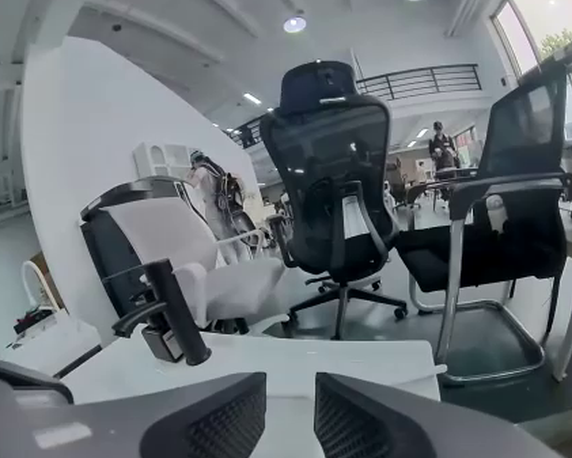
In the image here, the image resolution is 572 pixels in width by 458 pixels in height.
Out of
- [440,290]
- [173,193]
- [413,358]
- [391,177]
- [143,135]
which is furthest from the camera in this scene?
[391,177]

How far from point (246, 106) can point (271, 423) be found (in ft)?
23.27

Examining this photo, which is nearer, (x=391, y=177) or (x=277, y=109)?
(x=277, y=109)

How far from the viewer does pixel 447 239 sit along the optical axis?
608 millimetres

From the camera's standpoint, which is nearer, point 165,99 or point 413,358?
point 413,358

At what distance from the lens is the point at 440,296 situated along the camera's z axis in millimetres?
948

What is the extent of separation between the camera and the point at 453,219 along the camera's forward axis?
379 millimetres

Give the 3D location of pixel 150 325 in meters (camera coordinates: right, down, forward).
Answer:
(-0.236, 0.155, 0.286)

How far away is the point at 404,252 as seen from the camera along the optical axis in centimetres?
65.0

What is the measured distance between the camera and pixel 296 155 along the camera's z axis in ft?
2.46

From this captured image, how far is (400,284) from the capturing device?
1.25 m

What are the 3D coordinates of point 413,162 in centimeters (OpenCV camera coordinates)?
(302.1, -170.5, 449.3)

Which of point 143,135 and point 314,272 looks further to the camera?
point 143,135

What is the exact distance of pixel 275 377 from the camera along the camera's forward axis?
0.682ft

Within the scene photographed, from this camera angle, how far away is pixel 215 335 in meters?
0.34

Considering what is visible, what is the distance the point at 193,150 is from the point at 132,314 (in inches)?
128.12

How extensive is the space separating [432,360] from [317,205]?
699 mm

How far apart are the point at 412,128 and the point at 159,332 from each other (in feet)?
20.77

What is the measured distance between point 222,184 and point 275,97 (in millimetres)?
4740

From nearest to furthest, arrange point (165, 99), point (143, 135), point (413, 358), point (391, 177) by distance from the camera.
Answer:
point (413, 358) < point (143, 135) < point (165, 99) < point (391, 177)

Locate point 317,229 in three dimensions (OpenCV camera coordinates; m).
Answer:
(0.127, -0.002, 0.832)

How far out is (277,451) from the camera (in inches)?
4.46

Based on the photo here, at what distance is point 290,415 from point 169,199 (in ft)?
3.68
